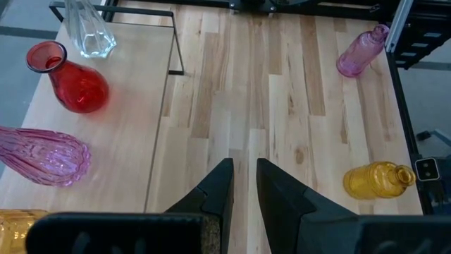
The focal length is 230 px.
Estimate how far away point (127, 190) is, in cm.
30.9
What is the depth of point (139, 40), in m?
0.396
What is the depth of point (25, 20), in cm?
159.6
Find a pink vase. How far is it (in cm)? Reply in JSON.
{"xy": [46, 154], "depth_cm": 26.1}
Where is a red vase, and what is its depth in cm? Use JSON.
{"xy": [79, 83], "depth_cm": 30.3}
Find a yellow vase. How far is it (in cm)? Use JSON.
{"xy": [381, 179], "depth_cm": 38.3}
